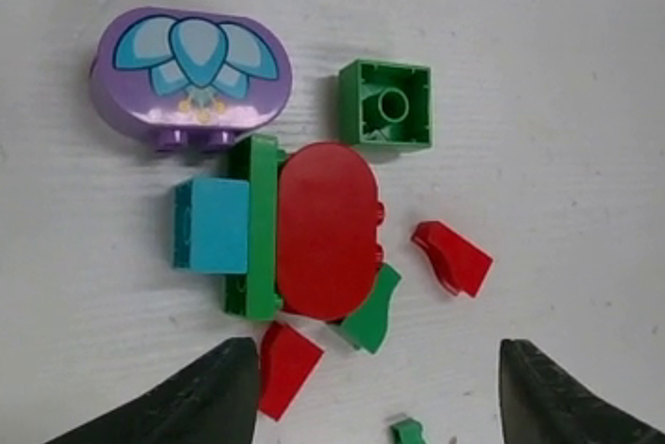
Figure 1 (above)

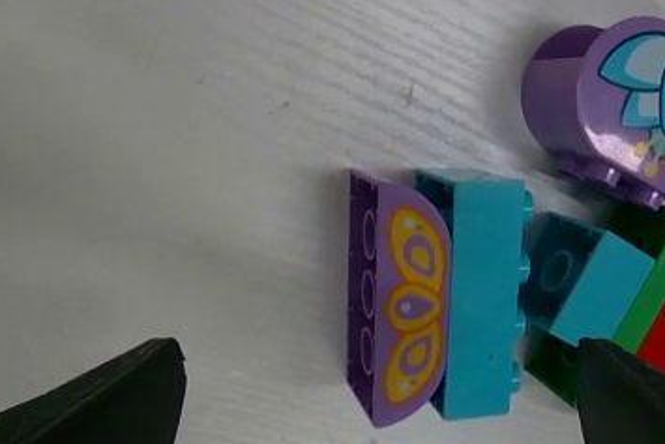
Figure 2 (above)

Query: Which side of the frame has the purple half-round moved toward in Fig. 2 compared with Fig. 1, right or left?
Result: right
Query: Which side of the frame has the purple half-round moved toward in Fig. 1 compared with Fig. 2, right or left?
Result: left
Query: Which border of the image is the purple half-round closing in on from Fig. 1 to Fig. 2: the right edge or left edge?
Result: right edge
